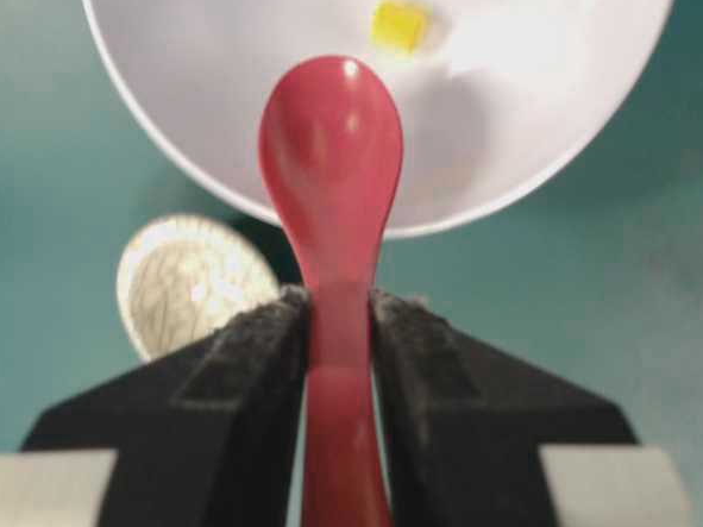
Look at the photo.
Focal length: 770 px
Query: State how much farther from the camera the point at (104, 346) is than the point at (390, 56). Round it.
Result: 9 centimeters
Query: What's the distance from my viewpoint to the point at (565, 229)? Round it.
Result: 26 centimeters
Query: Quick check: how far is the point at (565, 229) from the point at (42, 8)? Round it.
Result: 20 centimeters
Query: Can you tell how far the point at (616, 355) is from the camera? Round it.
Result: 27 centimeters
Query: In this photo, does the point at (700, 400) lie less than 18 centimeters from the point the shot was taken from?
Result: No
